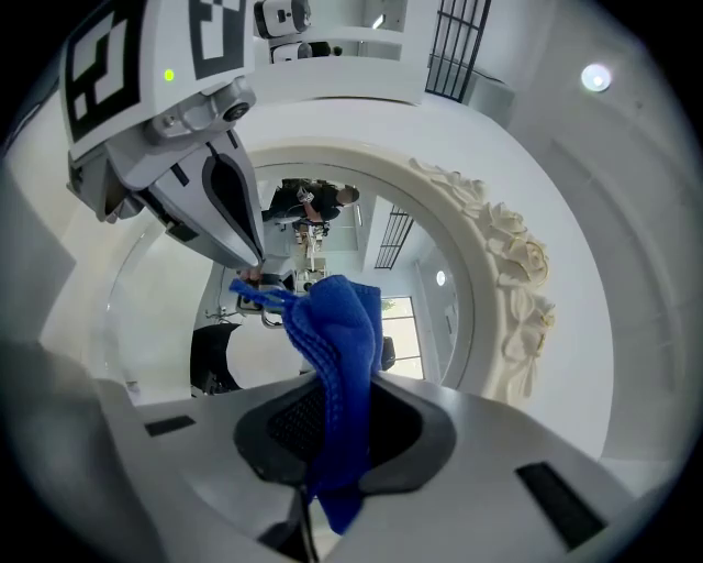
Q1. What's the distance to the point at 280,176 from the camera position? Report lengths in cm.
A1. Approximately 26.7 cm

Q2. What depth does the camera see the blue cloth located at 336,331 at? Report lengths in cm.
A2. Approximately 9.4 cm

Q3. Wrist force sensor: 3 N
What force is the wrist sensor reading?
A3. The wrist force sensor is reading 3 N.

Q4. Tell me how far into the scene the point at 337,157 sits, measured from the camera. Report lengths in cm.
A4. Approximately 22.6 cm

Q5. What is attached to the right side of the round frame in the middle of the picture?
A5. White decorative flowers

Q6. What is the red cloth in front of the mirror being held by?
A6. The cloth is blue, not red, and it is held by the gripper's jaws.

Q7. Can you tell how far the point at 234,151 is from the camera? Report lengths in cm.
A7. Approximately 9.2 cm

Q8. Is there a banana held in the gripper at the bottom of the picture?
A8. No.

